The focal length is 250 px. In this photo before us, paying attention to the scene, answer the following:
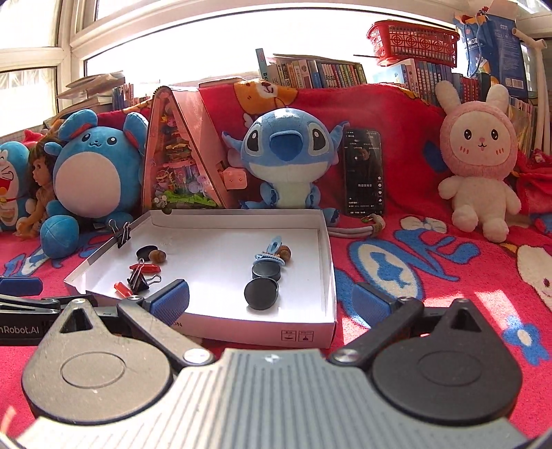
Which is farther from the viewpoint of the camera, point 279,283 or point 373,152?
point 373,152

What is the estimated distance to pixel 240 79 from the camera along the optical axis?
0.46 m

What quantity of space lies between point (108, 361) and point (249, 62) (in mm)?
738

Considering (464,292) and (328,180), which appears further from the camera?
(328,180)

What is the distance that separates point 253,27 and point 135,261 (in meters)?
0.66

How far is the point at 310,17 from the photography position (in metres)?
0.54

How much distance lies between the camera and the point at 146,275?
0.29 meters

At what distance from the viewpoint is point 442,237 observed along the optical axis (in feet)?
1.09

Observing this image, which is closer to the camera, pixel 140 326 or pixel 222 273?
pixel 140 326

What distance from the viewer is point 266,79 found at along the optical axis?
466 millimetres

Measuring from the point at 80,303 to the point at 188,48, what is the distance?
782 mm

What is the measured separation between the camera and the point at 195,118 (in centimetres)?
38.8

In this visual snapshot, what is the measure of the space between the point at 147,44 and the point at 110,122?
418mm

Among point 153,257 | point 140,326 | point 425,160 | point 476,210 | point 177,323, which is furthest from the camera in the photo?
point 425,160

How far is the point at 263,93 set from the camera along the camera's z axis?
43.6cm

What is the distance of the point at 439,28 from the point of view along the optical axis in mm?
359

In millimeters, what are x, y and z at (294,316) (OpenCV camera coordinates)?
(21, 93, 235)

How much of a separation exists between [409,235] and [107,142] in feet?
1.75

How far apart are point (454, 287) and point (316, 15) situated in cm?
70.8

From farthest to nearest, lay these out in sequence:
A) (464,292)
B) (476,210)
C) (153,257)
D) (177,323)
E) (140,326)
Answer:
(476,210), (153,257), (464,292), (177,323), (140,326)

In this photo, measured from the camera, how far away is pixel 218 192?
397mm

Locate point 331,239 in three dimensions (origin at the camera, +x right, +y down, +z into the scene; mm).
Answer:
(86, 29, 369)

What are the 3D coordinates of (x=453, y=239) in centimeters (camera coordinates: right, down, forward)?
(27.6, 3.0, 32.3)
